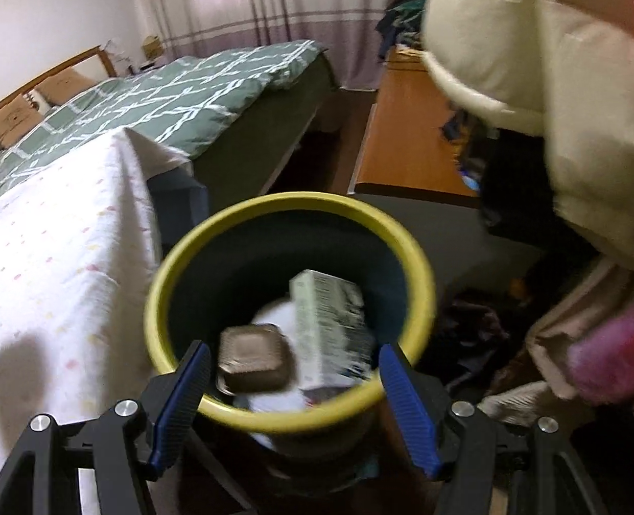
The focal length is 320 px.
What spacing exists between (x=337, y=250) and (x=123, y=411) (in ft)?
0.919

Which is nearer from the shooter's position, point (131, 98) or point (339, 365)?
point (339, 365)

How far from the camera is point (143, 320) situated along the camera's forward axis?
23.9 cm

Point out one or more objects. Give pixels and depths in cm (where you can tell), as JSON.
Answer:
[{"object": "brown square container", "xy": [254, 358], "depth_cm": 27.1}, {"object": "white carton", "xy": [330, 332], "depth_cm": 29.5}, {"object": "bin", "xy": [287, 205], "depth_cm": 32.1}, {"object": "green checked cover", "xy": [174, 92]}, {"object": "cream puffy jacket", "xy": [578, 113]}, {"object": "wooden desk", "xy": [409, 138], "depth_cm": 65.7}]

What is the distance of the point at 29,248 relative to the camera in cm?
24.1

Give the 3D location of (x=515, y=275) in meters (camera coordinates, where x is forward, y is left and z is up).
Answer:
(0.561, -0.416, -0.033)

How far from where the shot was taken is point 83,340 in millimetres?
163

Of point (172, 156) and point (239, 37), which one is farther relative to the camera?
point (239, 37)

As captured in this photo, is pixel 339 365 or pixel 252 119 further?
pixel 252 119

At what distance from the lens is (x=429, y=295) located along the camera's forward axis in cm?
22.1

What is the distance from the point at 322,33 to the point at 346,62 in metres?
0.336

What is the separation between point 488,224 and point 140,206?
42.0 centimetres

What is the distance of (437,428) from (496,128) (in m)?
0.289

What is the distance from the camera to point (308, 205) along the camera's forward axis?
319 millimetres

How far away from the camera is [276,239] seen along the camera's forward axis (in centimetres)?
33.6

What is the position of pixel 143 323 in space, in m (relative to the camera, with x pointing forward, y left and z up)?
(0.236, 0.149, -0.056)

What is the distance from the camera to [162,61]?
102.77 inches

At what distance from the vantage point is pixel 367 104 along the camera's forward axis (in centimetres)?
237.8
